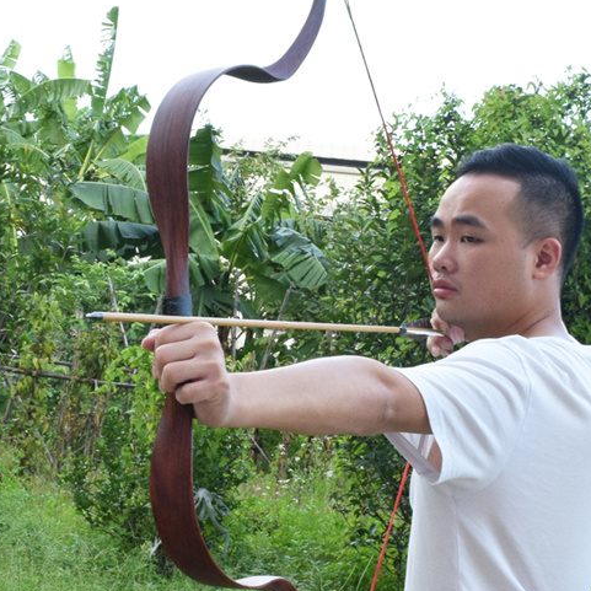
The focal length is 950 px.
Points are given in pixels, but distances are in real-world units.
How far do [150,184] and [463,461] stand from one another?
576 millimetres

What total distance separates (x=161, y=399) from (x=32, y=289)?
2.01m

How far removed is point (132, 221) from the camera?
958 cm

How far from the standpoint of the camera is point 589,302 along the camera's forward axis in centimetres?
457

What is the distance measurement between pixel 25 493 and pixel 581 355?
503cm

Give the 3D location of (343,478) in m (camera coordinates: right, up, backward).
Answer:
(0.29, -1.12, -5.74)

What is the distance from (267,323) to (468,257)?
32cm

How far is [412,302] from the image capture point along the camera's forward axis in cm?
453

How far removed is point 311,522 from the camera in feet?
18.4

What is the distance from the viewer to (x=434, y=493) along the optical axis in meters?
1.21

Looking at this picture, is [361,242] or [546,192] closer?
[546,192]

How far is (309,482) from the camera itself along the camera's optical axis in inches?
268

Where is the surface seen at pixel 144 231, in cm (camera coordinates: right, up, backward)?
(-146, 61, -923)

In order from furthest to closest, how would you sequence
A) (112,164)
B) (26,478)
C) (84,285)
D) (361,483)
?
(112,164)
(84,285)
(26,478)
(361,483)

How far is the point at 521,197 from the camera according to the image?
4.32ft

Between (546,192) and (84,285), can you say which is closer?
(546,192)

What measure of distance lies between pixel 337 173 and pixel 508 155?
12108 mm

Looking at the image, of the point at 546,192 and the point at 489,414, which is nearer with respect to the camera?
the point at 489,414

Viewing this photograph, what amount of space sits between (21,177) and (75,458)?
265cm

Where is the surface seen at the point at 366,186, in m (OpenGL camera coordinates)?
(0.35, 0.54, -4.76)

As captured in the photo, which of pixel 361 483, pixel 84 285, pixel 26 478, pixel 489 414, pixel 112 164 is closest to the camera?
pixel 489 414

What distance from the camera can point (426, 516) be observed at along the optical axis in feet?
4.05

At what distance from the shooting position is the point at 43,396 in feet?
21.8
